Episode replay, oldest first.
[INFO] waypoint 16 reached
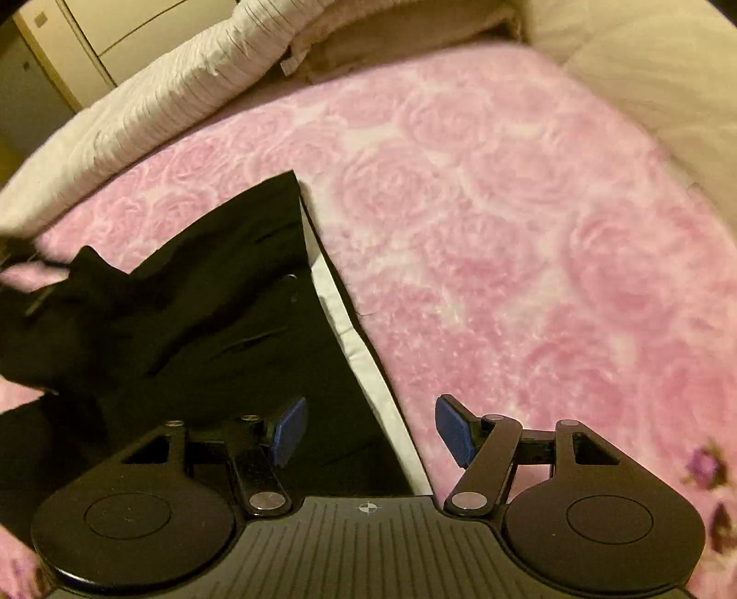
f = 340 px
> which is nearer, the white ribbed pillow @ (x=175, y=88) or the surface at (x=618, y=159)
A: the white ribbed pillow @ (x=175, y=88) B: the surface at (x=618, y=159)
B
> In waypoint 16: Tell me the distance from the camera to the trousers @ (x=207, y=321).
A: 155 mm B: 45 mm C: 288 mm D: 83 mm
C
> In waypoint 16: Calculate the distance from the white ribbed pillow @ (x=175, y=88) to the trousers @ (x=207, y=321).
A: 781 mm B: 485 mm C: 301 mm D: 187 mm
B
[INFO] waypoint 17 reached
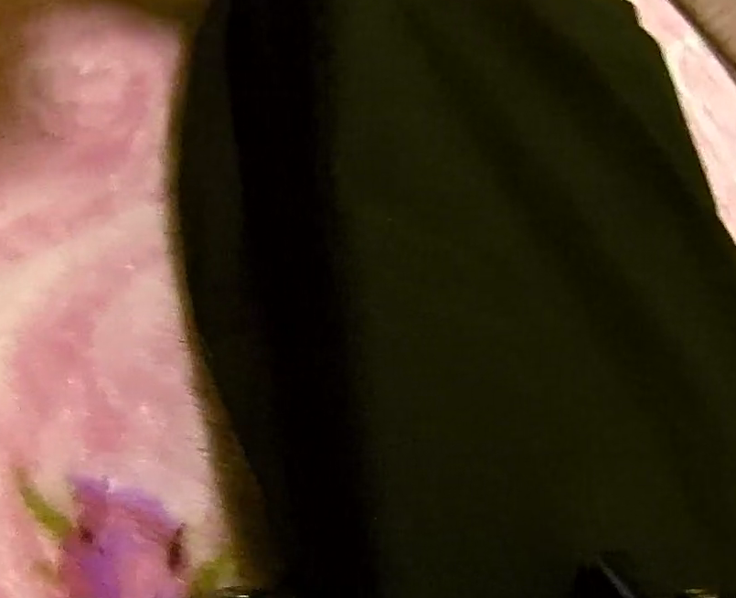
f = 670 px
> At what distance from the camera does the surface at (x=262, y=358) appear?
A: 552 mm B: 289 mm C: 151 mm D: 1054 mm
C
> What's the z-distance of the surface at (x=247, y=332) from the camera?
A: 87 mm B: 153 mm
B
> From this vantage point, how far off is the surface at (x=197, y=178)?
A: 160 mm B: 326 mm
A
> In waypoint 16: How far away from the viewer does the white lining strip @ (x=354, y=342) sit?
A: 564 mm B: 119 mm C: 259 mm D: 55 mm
C
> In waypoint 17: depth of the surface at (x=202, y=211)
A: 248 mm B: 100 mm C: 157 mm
C
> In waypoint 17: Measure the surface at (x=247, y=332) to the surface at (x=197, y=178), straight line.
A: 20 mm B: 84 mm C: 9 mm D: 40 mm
D
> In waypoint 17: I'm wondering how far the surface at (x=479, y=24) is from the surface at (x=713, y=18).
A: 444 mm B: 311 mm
A
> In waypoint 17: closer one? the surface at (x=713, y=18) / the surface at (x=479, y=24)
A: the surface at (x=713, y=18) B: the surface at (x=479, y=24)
B
